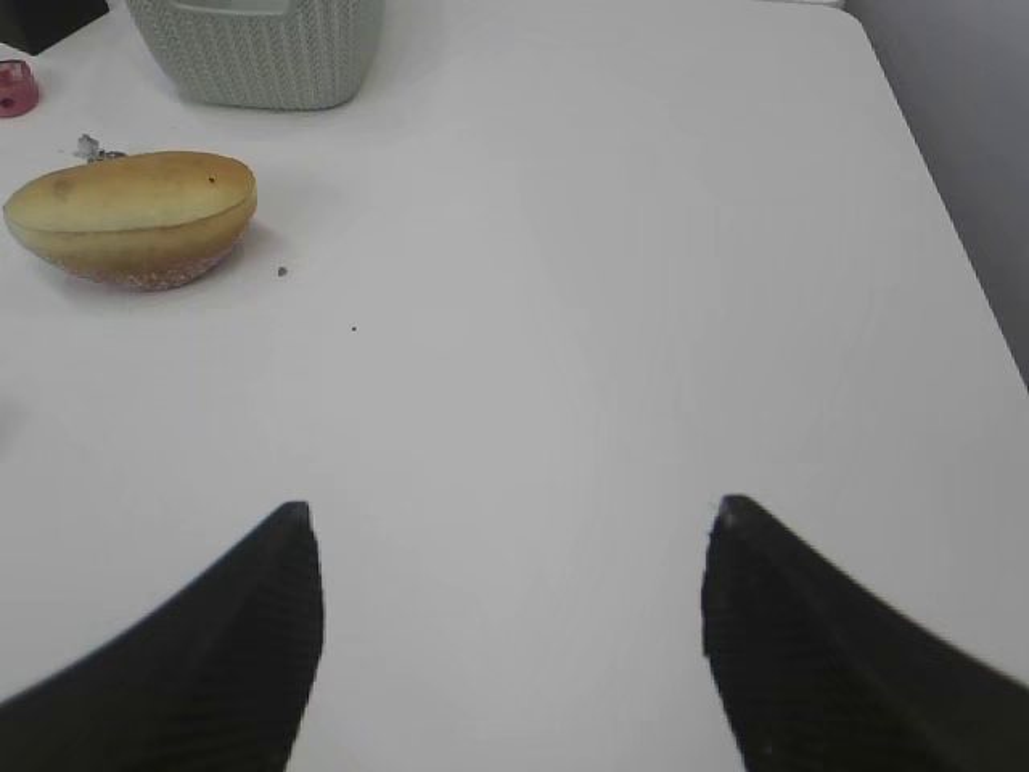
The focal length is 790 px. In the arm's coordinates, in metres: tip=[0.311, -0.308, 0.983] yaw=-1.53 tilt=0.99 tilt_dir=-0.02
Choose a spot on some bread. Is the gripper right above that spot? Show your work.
Bread: pixel (148, 221)
Going straight down, the gripper lands at: (456, 721)
Error right in the picture ≈ -0.155 m
Error up in the picture ≈ 0.222 m
Picture right, in the arm's axes = (cos(yaw), sin(yaw)) = (cos(-1.53), sin(-1.53)) = (0.041, -0.999)
Picture up, in the arm's axes = (-sin(yaw), cos(yaw)) = (0.999, 0.041)
Move = error right × picture right + error up × picture up = -0.155 × (0.041, -0.999) + 0.222 × (0.999, 0.041) = (0.215, 0.164) m
New position = tip + move = (0.311, -0.308) + (0.215, 0.164) = (0.526, -0.144) m
Length of the move = √(0.215² + 0.164²) = 0.270 m
Lined up (within 0.02 m)? 0.270 ≥ 0.02, so no
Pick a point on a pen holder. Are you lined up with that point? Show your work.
Pen holder: pixel (280, 55)
Going straight down, the gripper lands at: (456, 721)
Error right in the picture ≈ -0.114 m
Error up in the picture ≈ 0.370 m
Picture right, in the arm's axes = (cos(yaw), sin(yaw)) = (cos(-1.53), sin(-1.53)) = (0.041, -0.999)
Picture up, in the arm's axes = (-sin(yaw), cos(yaw)) = (0.999, 0.041)
Move = error right × picture right + error up × picture up = -0.114 × (0.041, -0.999) + 0.370 × (0.999, 0.041) = (0.365, 0.129) m
New position = tip + move = (0.311, -0.308) + (0.365, 0.129) = (0.676, -0.179) m
Length of the move = √(0.365² + 0.129²) = 0.387 m
Lined up (within 0.02 m)? 0.387 ≥ 0.02, so no
